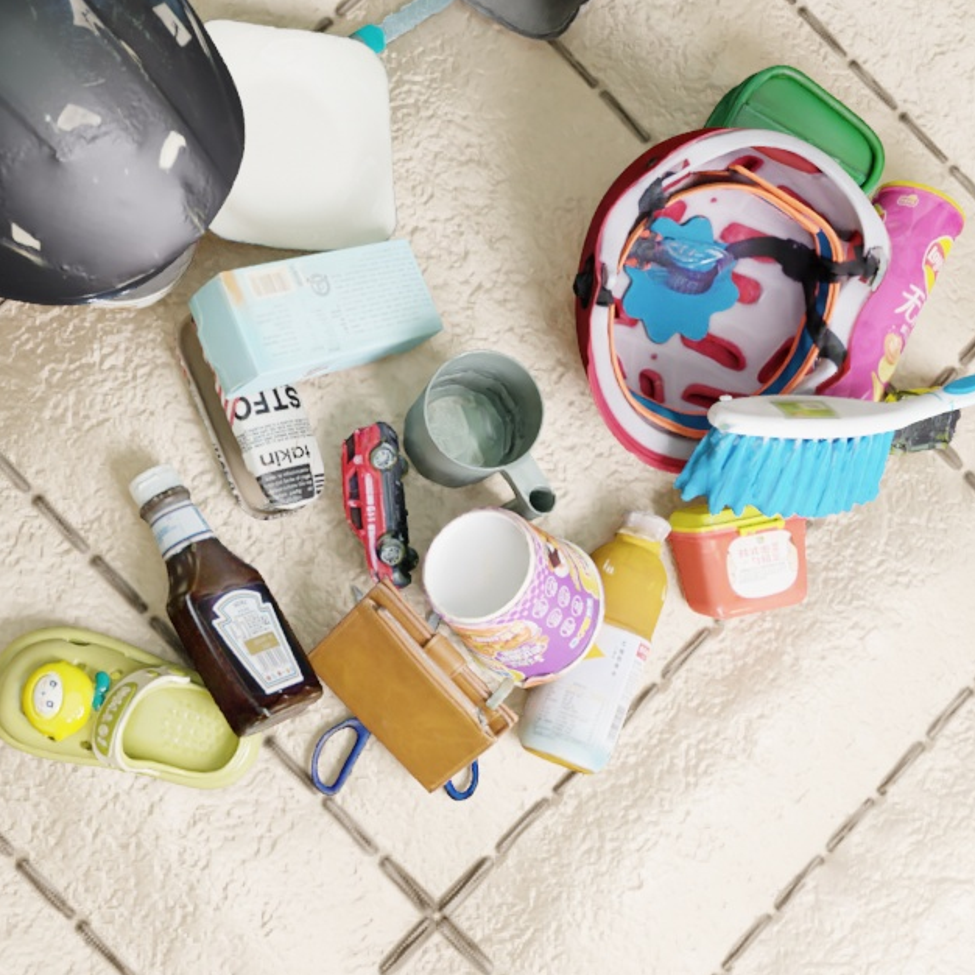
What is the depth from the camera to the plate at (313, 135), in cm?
103.4
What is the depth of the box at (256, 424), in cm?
101.9
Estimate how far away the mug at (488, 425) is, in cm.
100.6
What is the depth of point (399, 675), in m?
0.945
